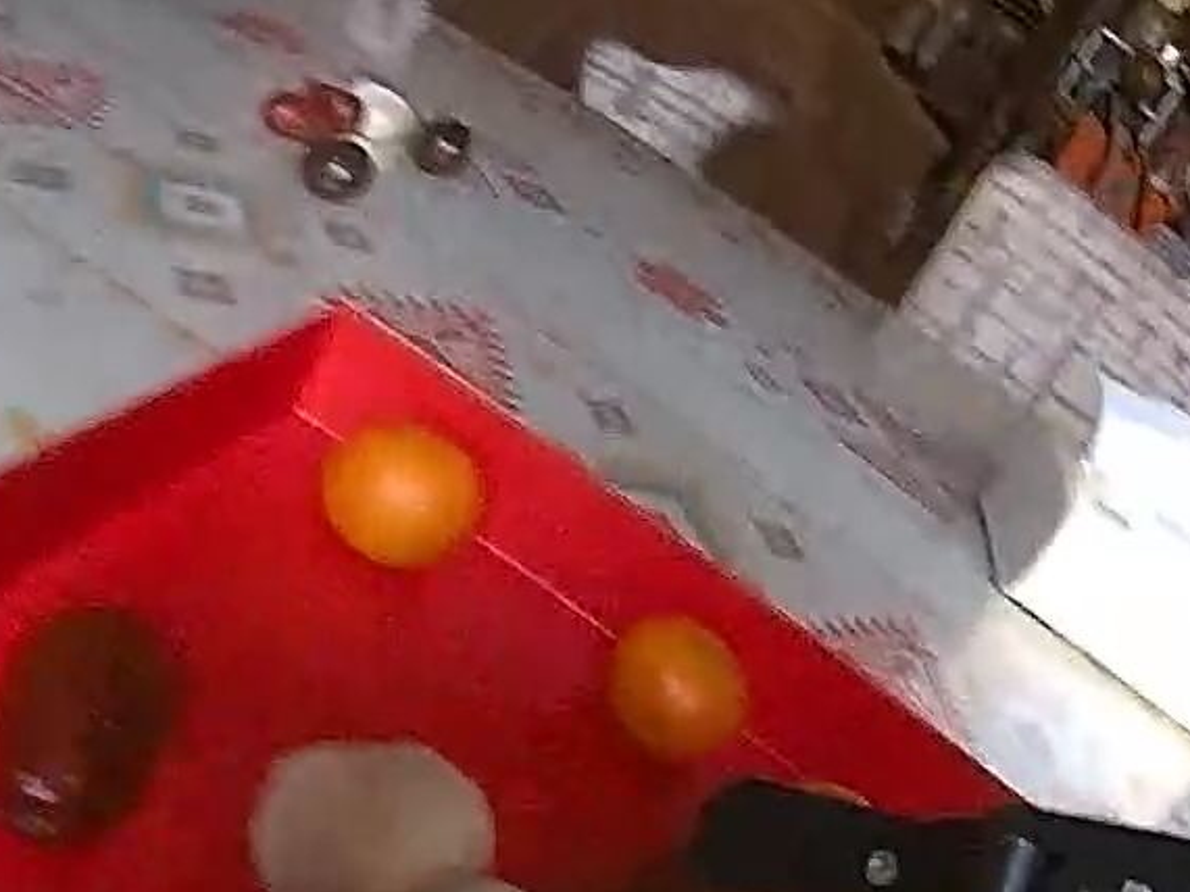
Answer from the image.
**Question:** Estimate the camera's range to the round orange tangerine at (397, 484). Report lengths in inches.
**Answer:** approximately 11 in

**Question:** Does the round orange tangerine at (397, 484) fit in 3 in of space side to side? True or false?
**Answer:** true

